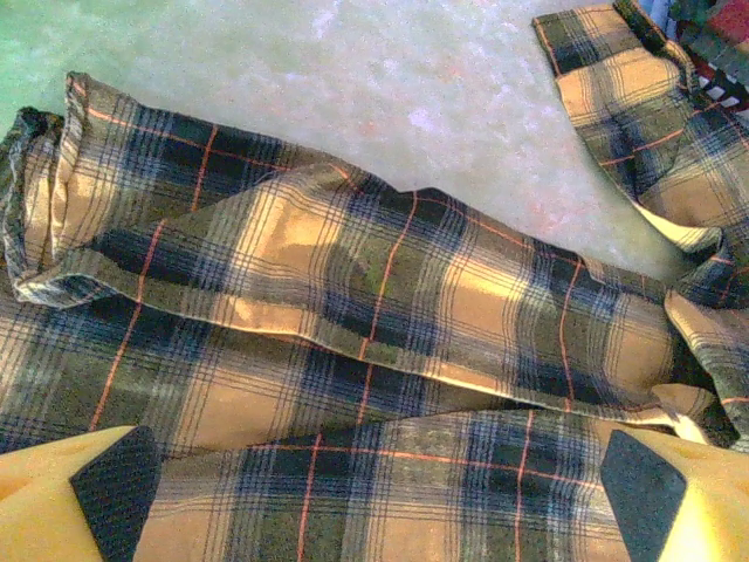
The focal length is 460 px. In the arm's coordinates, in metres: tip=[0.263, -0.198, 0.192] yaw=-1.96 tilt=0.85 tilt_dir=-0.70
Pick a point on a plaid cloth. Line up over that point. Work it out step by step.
Plaid cloth: at (370, 374)
Going straight down, the gripper lands at: (276, 418)
Offset right in the picture ≈ 0.053 m
Offset up in the picture ≈ 0.026 m
Picture right, in the arm's axes = (cos(yaw), sin(yaw)) = (cos(-1.96), sin(-1.96)) = (-0.379, -0.925)
Picture up, in the arm's axes = (-sin(yaw), cos(yaw)) = (0.925, -0.379)
Move = offset right · picture right + offset up · picture up = 0.053 · (-0.379, -0.925) + 0.026 · (0.925, -0.379) = (0.004, -0.059) m
New position = tip + move = (0.263, -0.198) + (0.004, -0.059) = (0.267, -0.257) m
Distance to move = √(0.004² + (-0.059)²) = 0.059 m
Lined up before the move (within 0.02 m)? 0.059 ≥ 0.02, so no
